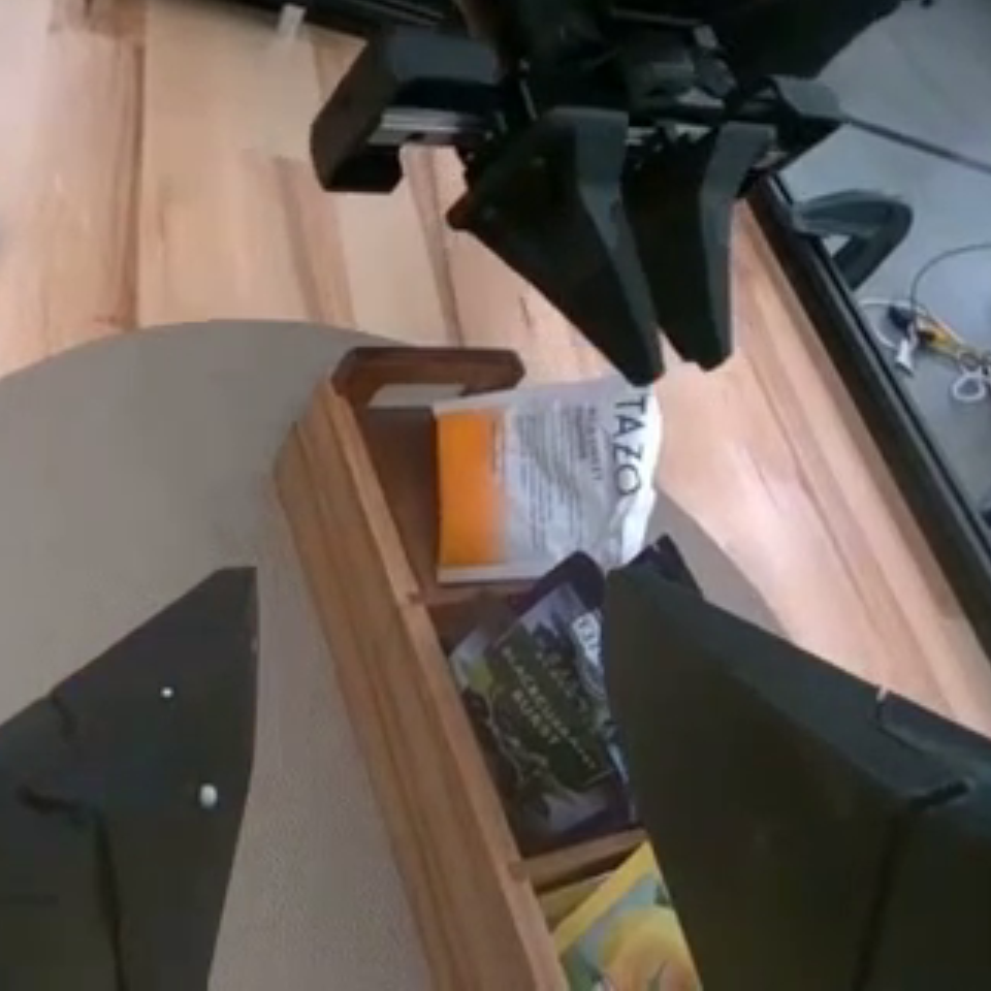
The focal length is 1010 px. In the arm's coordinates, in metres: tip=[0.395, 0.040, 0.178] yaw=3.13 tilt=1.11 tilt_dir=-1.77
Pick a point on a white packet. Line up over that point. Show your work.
White packet: at (580, 472)
Going straight down, the gripper lands: below the picture
Gap right in the picture ≈ 0.107 m
Gap up in the picture ≈ 0.139 m
Picture right, in the arm's axes = (cos(yaw), sin(yaw)) = (cos(3.13), sin(3.13)) = (-1.000, 0.012)
Picture up, in the arm's axes = (-sin(yaw), cos(yaw)) = (-0.012, -1.000)
Move = gap right × picture right + gap up × picture up = 0.107 × (-1.000, 0.012) + 0.139 × (-0.012, -1.000) = (-0.109, -0.138) m
New position = tip + move = (0.395, 0.040) + (-0.109, -0.138) = (0.286, -0.098) m
Distance to move = √((-0.109)² + (-0.138)²) = 0.176 m
Lined up before the move (within 0.02 m)? 0.176 ≥ 0.02, so no
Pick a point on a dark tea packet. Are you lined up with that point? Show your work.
Dark tea packet: at (528, 689)
Going straight down, the gripper lands: below the picture
Gap right in the picture ≈ 0.090 m
Gap up in the picture ≈ 0.071 m
Picture right, in the arm's axes = (cos(yaw), sin(yaw)) = (cos(3.13), sin(3.13)) = (-1.000, 0.012)
Picture up, in the arm's axes = (-sin(yaw), cos(yaw)) = (-0.012, -1.000)
Move = gap right × picture right + gap up × picture up = 0.090 × (-1.000, 0.012) + 0.071 × (-0.012, -1.000) = (-0.091, -0.070) m
New position = tip + move = (0.395, 0.040) + (-0.091, -0.070) = (0.304, -0.030) m
Distance to move = √((-0.091)² + (-0.070)²) = 0.115 m
Lined up (within 0.02 m)? 0.115 ≥ 0.02, so no
